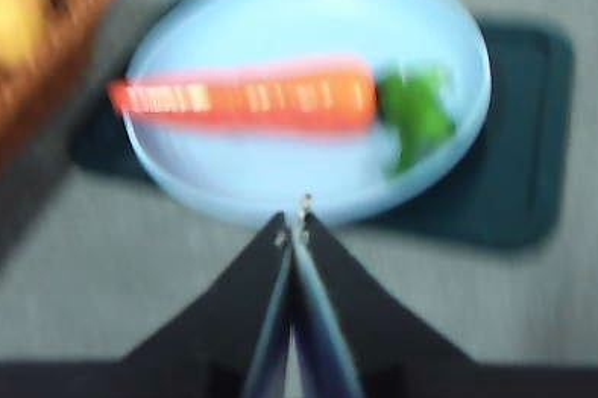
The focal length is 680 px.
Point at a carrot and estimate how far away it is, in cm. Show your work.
Location: (252, 99)
Edge pixels: (110, 97), (375, 97)
Apparent span = 375 − 110 = 265 px
Physical span ≈ 14.1 cm
Distance = focal length × physical span / apparent span = 680 × 14.1 / 265 = 36.2 cm
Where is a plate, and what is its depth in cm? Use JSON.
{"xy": [170, 34], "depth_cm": 42.0}
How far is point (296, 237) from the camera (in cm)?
11.7
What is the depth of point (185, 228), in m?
0.356
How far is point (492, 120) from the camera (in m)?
0.371
